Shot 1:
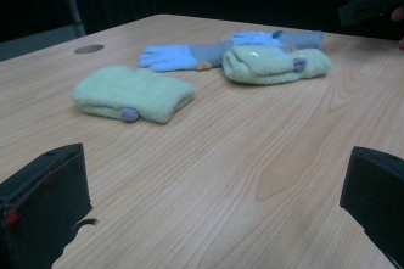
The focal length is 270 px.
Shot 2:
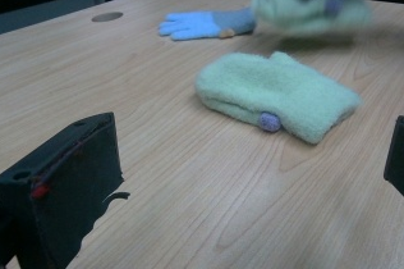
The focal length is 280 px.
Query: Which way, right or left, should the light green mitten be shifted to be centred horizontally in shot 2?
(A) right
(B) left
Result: (B) left
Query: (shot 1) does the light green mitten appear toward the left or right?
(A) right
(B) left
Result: (B) left
